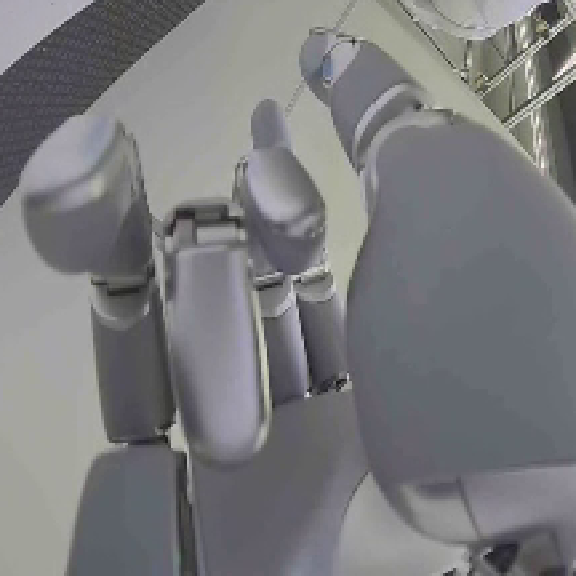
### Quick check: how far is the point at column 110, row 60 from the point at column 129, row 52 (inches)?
1.4 inches

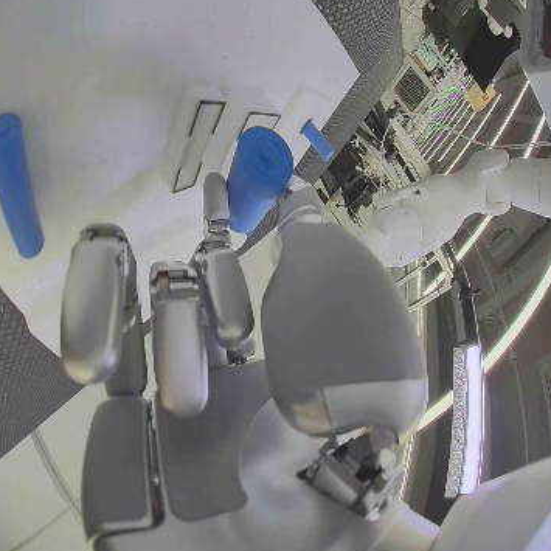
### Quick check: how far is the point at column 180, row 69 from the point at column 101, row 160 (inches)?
2.1 inches

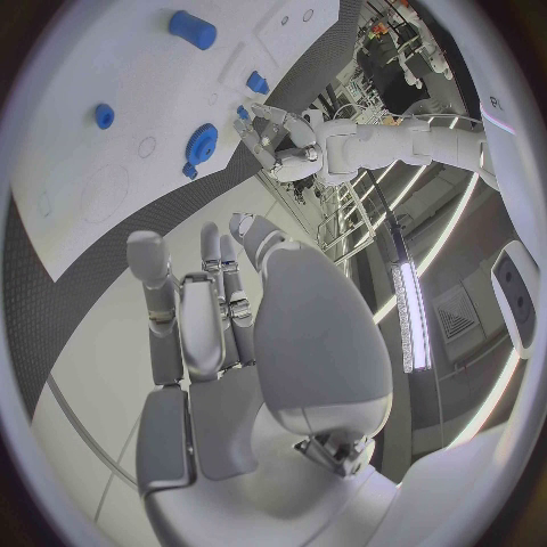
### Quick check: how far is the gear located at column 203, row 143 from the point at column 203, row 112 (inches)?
1.6 inches

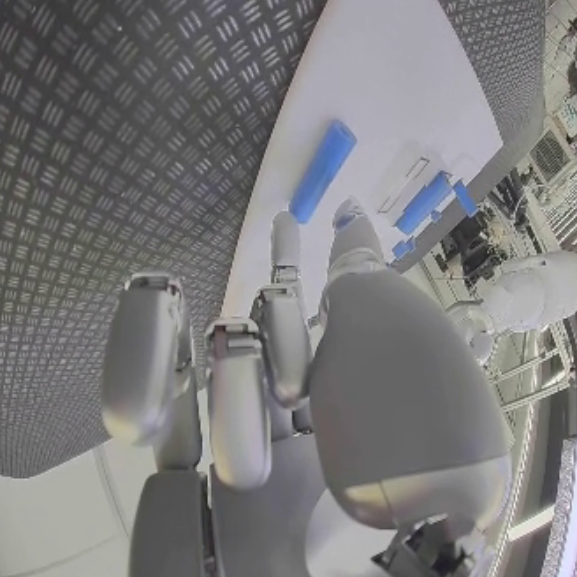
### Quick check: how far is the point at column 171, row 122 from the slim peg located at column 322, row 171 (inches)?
3.0 inches

